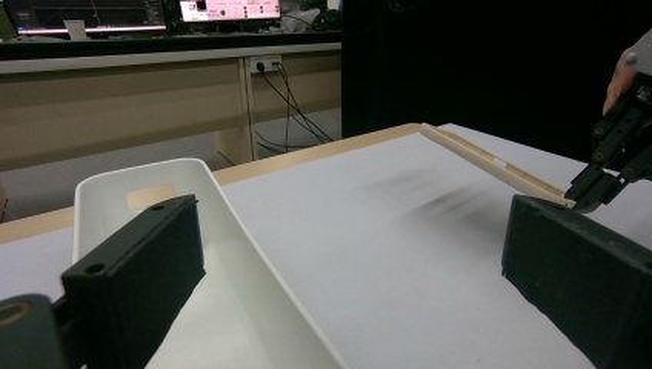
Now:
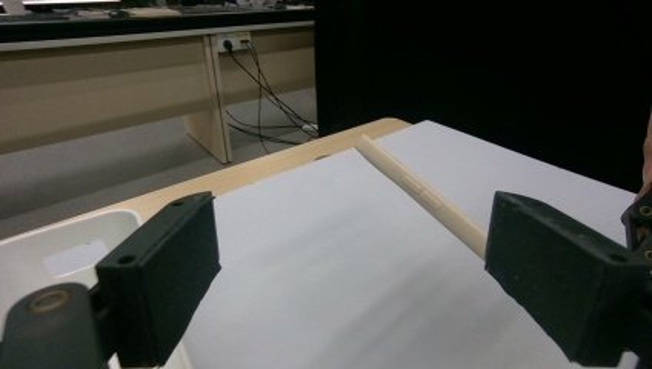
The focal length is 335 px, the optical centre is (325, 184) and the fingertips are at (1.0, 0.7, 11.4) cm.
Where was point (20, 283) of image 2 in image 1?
[110, 215]
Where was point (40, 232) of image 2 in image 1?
[120, 172]
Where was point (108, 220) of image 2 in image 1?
[180, 166]
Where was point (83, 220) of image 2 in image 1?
[157, 165]
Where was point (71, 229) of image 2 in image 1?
[148, 172]
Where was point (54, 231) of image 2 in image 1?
[132, 172]
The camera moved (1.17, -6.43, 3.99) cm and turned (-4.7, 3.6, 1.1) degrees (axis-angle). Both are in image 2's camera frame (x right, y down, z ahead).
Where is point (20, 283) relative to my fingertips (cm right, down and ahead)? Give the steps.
In image 1: (110, 215)
Lens distortion: small
Corrected for the turn = (110, 215) rotated by (4.7, -3.6, -1.1) degrees = (81, 193)
Shift in y = 193 - 283 = -90 px
Pixels from centre = 193 - 184 = 9 px
Depth = (focal length · move down - pixels from centre · move ahead) / shift = (335 · (-6.43) - 9 · 3.99) / (-90) = (-2154.05 - 35.91) / (-90) = -2189.96 / (-90) = 24.3 cm
Right of the camera ≈ -22.3 cm
Down from the camera ≈ 7.3 cm
Offset = (right, down, depth) - fingertips = (-22.3, 7.3, 24.3) - (1.0, 0.7, 11.4) = (-23.3, 6.6, 12.9) cm
Between the fingers? no
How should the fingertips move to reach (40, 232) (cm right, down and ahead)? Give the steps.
In image 1: (120, 172)
Lens distortion: small
Corrected for the turn = (120, 172) rotated by (4.7, -3.6, -1.1) degrees = (88, 148)
Shift in y = 148 - 232 = -84 px
Pixels from centre = 148 - 184 = -36 px
Depth = (focal length · move down - pixels from centre · move ahead) / shift = (335 · (-6.43) - (-36) · 3.99) / (-84) = (-2154.05 - (-143.64)) / (-84) = -2010.41 / (-84) = 23.9 cm
Right of the camera ≈ -20.6 cm
Down from the camera ≈ 3.5 cm
Offset = (right, down, depth) - fingertips = (-20.6, 3.5, 23.9) - (1.0, 0.7, 11.4) = (-21.6, 2.8, 12.5) cm
Between the fingers? no
